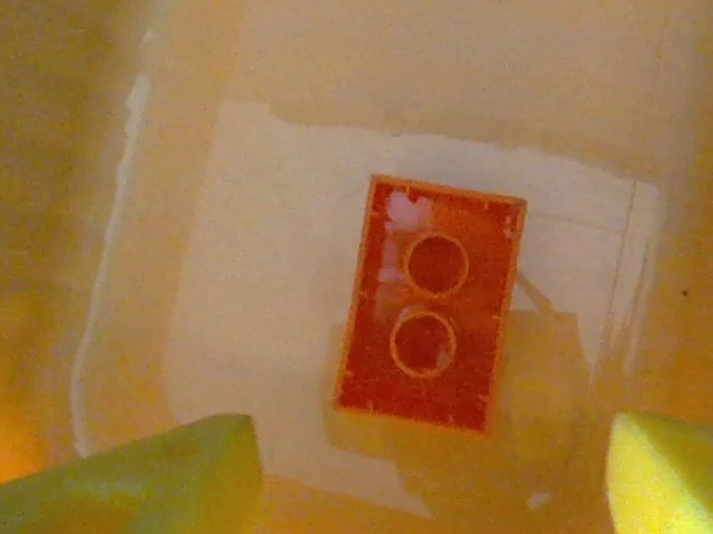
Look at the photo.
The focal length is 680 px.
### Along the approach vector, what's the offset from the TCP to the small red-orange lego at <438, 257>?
4.8 cm more.

